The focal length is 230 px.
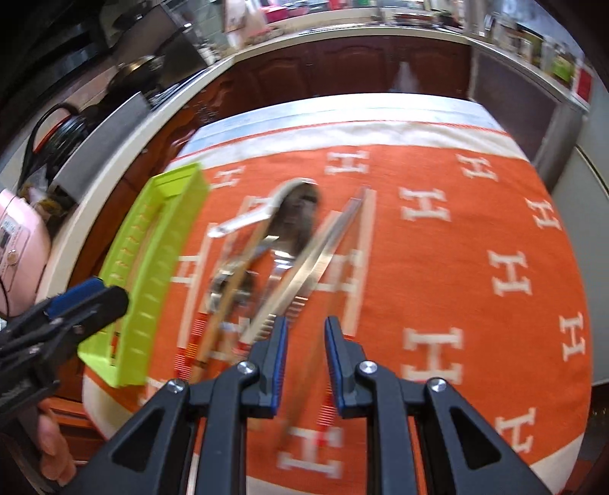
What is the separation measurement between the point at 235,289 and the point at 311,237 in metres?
0.086

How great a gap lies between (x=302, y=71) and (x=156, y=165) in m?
0.772

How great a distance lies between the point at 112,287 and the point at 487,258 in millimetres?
286

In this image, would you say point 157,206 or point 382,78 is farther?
point 382,78

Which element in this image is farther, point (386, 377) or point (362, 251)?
point (362, 251)

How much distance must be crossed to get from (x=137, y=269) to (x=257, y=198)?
201mm

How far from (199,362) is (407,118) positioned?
43.6cm

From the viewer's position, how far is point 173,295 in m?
0.235

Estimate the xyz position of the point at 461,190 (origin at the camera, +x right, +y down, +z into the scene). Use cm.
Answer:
(17.6, -8.2, 21.0)

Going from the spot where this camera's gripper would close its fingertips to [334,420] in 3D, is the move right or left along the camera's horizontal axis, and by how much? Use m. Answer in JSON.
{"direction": "right", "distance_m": 0.020}

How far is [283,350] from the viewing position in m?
0.094

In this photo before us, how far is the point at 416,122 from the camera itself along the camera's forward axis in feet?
0.935

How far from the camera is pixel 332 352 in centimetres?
9.1

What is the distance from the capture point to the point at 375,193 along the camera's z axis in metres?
0.233

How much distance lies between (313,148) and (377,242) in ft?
0.583

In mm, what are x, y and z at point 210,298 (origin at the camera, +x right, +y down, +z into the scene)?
(-92, 34, 210)

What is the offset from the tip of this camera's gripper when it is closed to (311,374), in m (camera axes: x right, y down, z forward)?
(0.004, 0.049, 0.036)

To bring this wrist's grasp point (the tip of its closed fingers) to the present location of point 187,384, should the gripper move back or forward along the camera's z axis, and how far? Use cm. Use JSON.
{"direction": "back", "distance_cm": 6.3}

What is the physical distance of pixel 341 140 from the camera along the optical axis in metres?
0.294

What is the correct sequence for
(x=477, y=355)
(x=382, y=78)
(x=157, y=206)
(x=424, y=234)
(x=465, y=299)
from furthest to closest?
1. (x=382, y=78)
2. (x=157, y=206)
3. (x=424, y=234)
4. (x=465, y=299)
5. (x=477, y=355)

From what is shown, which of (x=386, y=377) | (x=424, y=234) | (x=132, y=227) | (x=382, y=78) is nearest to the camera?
(x=386, y=377)

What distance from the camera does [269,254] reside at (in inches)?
8.95

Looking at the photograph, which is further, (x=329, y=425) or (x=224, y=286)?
(x=224, y=286)

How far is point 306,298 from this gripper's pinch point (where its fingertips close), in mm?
67

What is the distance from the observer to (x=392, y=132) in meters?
0.281

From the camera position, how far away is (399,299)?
176 millimetres

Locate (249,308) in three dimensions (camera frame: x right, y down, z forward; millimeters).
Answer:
(-50, 41, 202)
